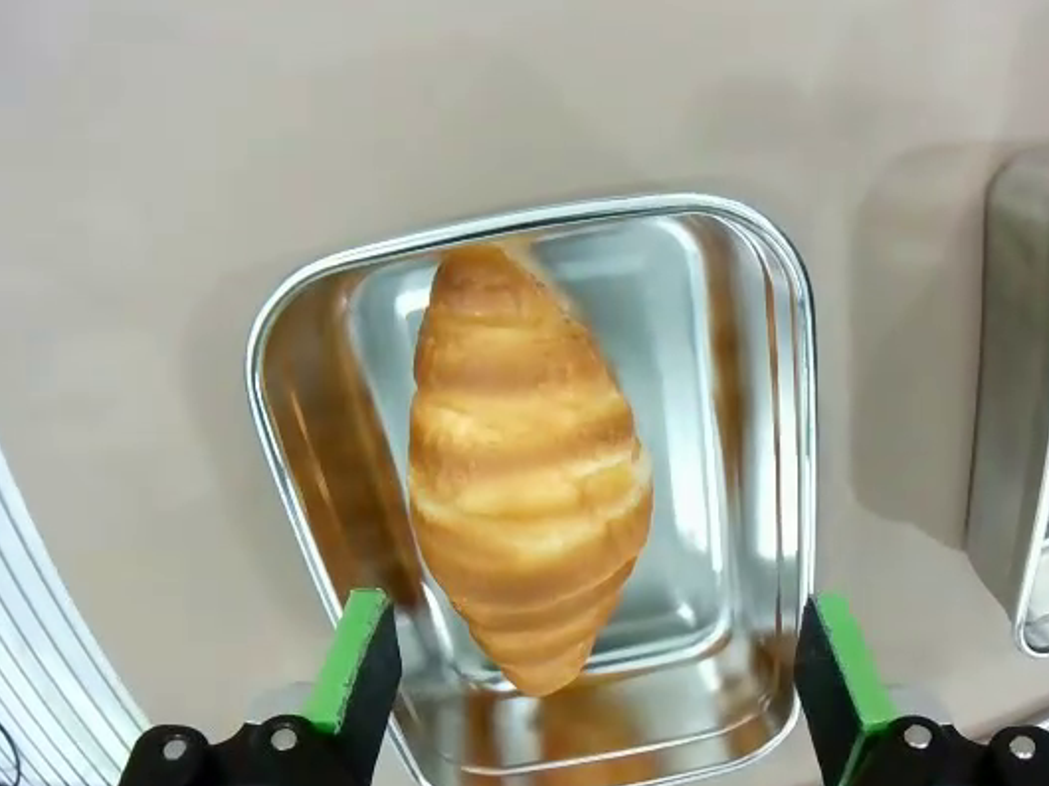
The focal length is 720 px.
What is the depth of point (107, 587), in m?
0.23
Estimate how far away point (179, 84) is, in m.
0.17
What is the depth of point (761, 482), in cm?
20.0
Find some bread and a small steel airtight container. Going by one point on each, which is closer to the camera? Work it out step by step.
Bread: at (531, 466), depth ~ 17.7 cm
Small steel airtight container: at (539, 218), depth ~ 14.4 cm
Compare the depths: 14.4 < 17.7
Closer: small steel airtight container
